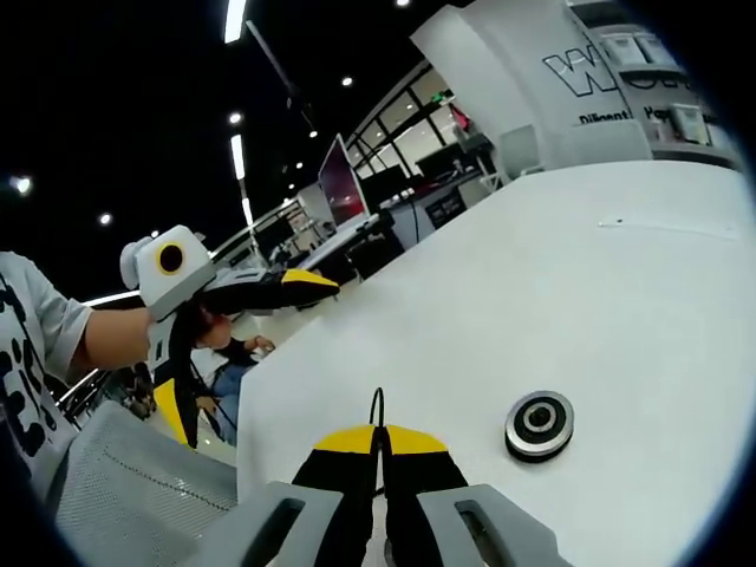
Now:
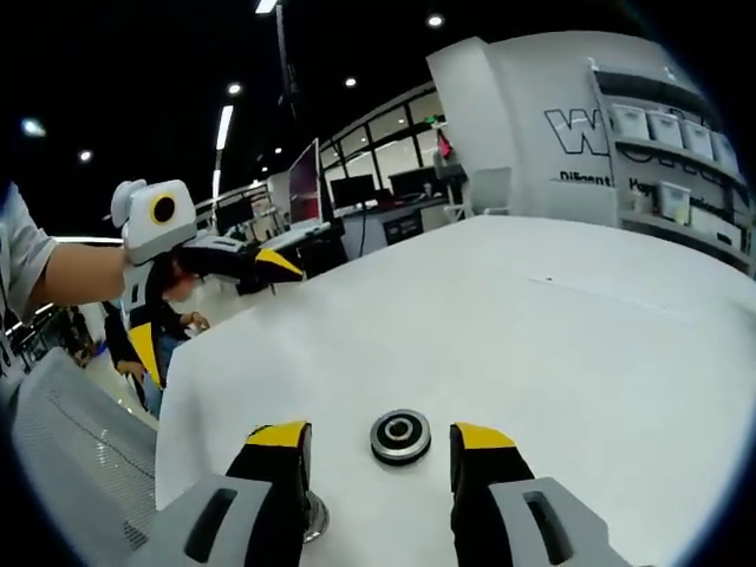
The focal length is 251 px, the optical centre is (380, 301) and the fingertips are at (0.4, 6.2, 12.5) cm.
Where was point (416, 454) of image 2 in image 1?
[561, 445]
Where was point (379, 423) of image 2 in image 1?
[515, 412]
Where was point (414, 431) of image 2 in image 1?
[557, 417]
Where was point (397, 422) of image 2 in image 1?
[537, 408]
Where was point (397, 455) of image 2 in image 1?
[540, 450]
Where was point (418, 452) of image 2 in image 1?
[563, 442]
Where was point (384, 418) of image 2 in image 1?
[520, 405]
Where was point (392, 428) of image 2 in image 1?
[532, 416]
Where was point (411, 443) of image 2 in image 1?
[556, 433]
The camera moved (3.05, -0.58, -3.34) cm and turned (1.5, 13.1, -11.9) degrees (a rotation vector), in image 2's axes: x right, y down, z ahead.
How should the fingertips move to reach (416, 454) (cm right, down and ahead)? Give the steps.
In image 1: (561, 445)
Lens distortion: too large to triangulate
Depth ≈ 14.1 cm
Right of the camera ≈ 2.4 cm
Down from the camera ≈ 10.0 cm
Offset = (right, down, depth) - fingertips = (2.4, 10.0, 14.1) - (0.4, 6.2, 12.5) = (2.0, 3.8, 1.6) cm
Would the fingertips close on that exact spot? no
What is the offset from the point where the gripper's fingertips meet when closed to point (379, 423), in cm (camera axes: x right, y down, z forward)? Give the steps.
In image 1: (515, 412)
Lens distortion: too large to triangulate
Depth ≈ 16.5 cm
Right of the camera ≈ 0.0 cm
Down from the camera ≈ 8.7 cm
Offset = (right, down, depth) - fingertips = (0.0, 8.7, 16.5) - (0.4, 6.2, 12.5) = (-0.4, 2.5, 4.0) cm
Would the fingertips close on that exact spot? no
